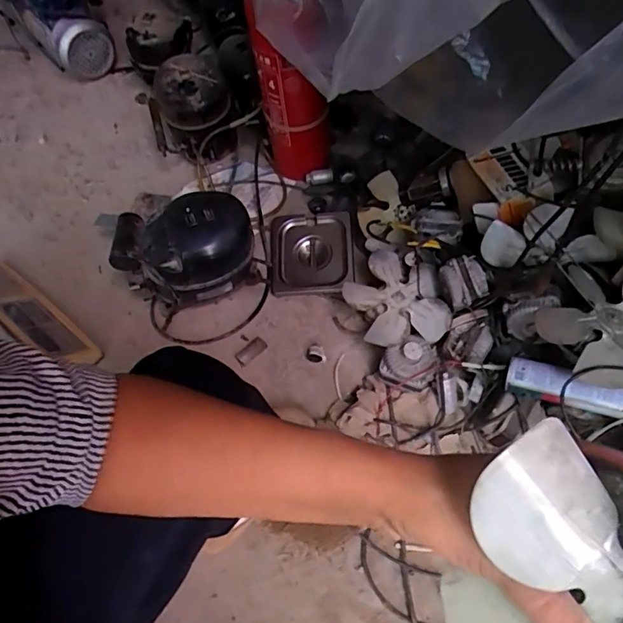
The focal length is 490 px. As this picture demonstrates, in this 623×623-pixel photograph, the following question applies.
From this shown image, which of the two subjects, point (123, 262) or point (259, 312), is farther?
point (259, 312)

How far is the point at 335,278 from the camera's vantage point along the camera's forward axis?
904 mm

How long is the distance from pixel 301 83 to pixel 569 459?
2.483 ft

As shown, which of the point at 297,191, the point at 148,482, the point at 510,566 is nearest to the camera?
the point at 510,566

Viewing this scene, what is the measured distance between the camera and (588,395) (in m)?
0.63

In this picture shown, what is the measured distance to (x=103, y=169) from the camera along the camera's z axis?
1.01 m

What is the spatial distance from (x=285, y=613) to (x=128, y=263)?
0.56m

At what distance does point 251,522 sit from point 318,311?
363mm

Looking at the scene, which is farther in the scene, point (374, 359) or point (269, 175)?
point (269, 175)

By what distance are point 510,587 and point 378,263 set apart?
24.80 inches

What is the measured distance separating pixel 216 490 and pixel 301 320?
60.3cm

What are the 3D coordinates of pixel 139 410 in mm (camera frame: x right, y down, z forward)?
(-102, 59, 288)

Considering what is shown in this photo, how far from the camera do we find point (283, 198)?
0.96 m

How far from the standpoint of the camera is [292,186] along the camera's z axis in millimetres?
1017

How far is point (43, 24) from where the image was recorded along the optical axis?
1.06 meters

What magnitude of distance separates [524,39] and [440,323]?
42.6 centimetres

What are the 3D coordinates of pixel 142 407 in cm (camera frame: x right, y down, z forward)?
(-10.1, 5.7, 28.9)

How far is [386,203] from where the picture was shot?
35.30 inches

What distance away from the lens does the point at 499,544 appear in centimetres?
22.8

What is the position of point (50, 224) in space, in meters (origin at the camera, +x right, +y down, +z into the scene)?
(-0.521, -0.173, 0.968)

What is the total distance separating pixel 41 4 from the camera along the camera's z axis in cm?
102.9

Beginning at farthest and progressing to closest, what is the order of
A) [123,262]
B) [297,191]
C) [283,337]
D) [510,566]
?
[297,191] → [283,337] → [123,262] → [510,566]

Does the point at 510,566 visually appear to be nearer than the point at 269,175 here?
Yes
